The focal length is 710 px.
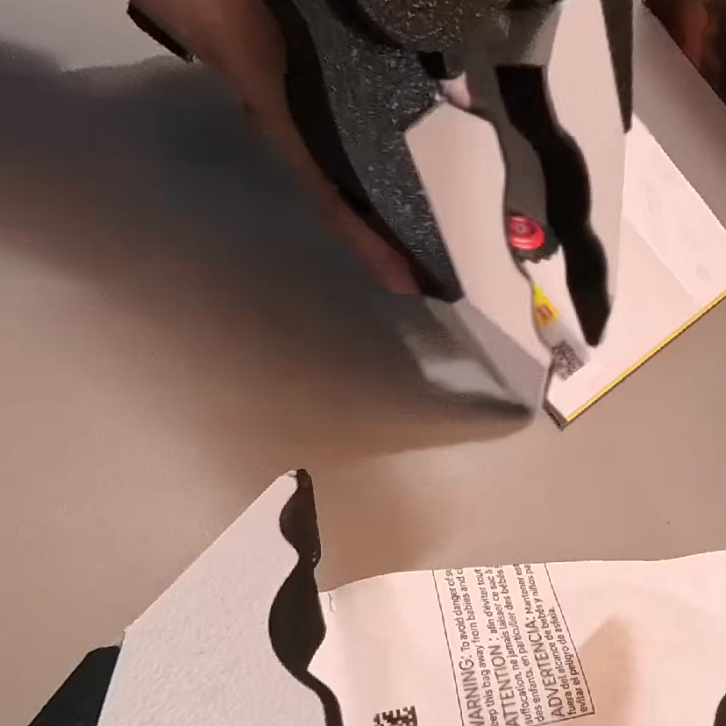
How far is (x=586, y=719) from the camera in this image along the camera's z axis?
0.146m

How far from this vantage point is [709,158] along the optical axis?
315mm

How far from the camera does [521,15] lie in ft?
0.614

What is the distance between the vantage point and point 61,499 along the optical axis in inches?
7.68

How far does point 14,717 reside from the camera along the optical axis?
0.168 metres

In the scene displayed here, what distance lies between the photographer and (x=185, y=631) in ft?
0.300

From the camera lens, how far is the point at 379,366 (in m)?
0.231

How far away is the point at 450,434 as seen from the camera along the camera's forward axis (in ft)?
0.735
